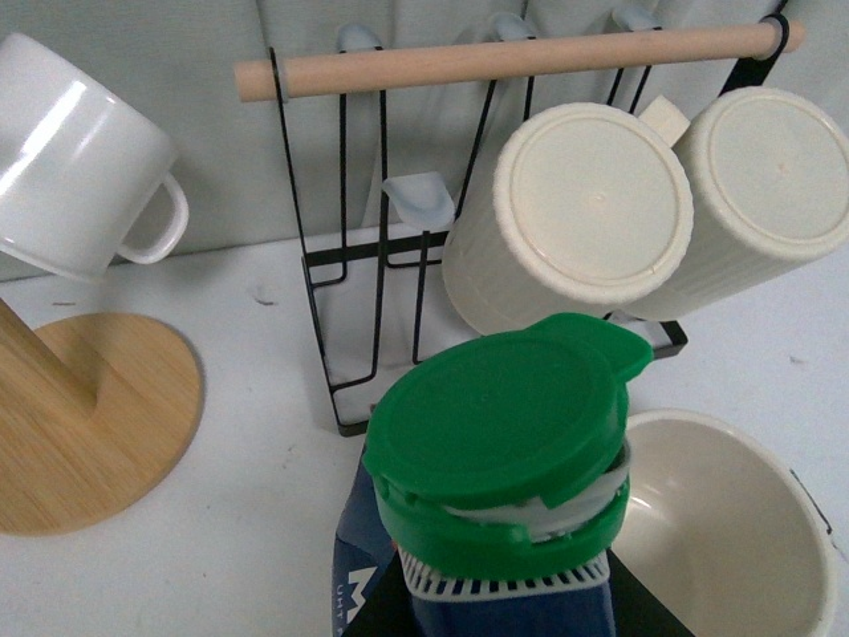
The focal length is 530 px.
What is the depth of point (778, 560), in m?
0.203
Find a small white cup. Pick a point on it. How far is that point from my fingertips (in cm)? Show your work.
Where the fingertips would meet: pixel (472, 437), depth: about 10.2 cm
Small white cup: pixel (80, 173), depth: about 18.8 cm
Ahead = object depth - fingertip depth = 18.8 - 10.2 = 8.6 cm
Right of the fingertips: about -13.3 cm
Down from the fingertips: about -7.6 cm
Total distance = sqrt(ahead^2 + right^2 + down^2) = sqrt(8.6^2 + (-13.3)^2 + (-7.6)^2) = 17.6 cm
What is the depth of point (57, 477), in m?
0.254
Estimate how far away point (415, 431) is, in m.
0.066
